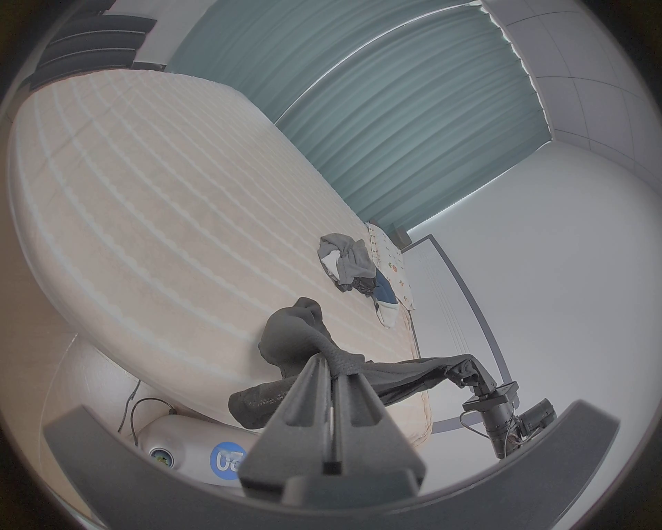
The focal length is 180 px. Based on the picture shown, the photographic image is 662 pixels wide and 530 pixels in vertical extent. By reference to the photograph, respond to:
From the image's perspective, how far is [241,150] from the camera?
22.94 inches

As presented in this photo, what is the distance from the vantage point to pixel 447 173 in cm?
145.1

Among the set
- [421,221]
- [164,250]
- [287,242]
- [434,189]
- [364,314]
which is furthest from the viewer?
[421,221]

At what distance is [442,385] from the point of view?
0.716 meters

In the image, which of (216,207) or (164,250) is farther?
(216,207)

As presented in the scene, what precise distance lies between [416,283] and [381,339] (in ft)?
2.480

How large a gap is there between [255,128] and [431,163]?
152.9cm

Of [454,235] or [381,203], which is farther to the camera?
[381,203]

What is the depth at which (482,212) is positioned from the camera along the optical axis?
4.117 ft

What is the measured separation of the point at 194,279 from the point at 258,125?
3.390 feet

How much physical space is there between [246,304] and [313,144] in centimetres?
161.4

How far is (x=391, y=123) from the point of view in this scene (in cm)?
125.4

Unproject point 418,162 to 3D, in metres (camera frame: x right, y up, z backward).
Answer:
(0.825, 0.962, -1.434)

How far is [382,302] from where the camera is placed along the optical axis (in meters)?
0.793

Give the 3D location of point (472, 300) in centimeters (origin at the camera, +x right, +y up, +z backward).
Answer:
(86.5, -21.9, -90.0)

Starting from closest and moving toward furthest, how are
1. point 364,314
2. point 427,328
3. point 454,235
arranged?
1. point 364,314
2. point 427,328
3. point 454,235

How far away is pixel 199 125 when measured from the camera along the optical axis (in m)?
0.439

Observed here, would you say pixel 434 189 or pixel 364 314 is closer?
pixel 364 314

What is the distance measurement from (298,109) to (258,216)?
56.39 inches

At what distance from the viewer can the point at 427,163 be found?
56.21 inches

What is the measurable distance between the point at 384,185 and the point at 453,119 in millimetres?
926

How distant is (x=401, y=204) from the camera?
5.680ft

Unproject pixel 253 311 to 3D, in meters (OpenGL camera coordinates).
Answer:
(-0.155, -0.095, -0.340)
